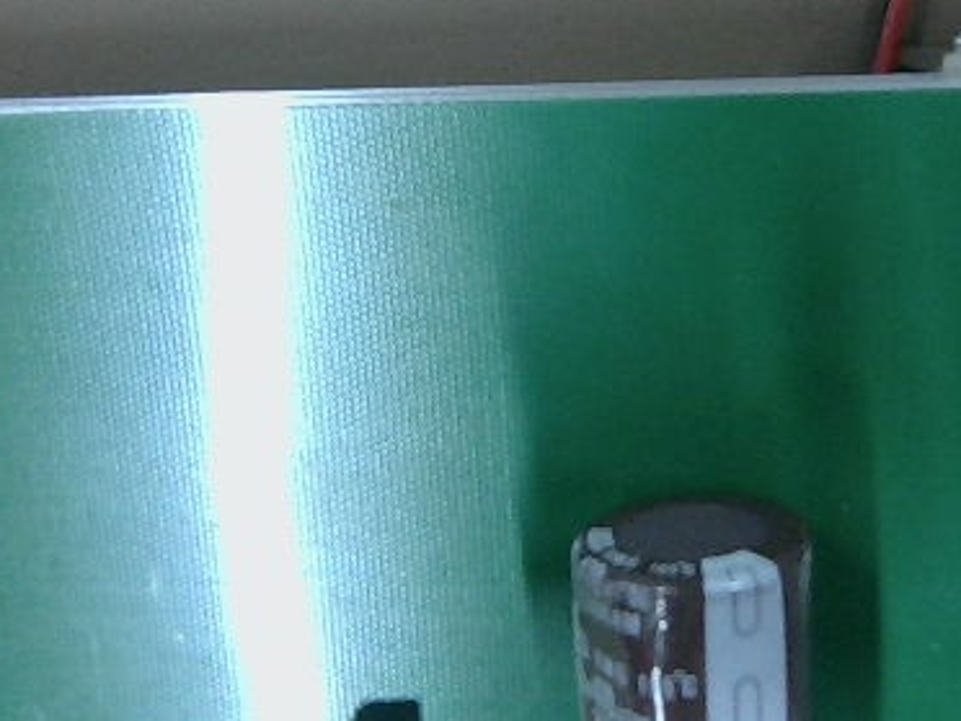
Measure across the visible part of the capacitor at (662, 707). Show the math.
Real size ≈ 3.0 cm
Opposite edges: (582, 709), (809, 704)
Apparent size = √((809 - 582)² + (709 - 704)²) = 227 px
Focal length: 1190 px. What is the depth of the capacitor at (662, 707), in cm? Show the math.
Depth = focal length × real size / apparent size = 1190 × 3.0 / 227 = 15.7 cm
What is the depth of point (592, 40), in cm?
22.0
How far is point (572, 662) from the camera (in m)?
0.174
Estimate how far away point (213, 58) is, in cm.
22.6
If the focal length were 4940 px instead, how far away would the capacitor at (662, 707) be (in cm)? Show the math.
Depth = focal length × real size / apparent size = 4940 × 3.0 / 227 = 65.3 cm
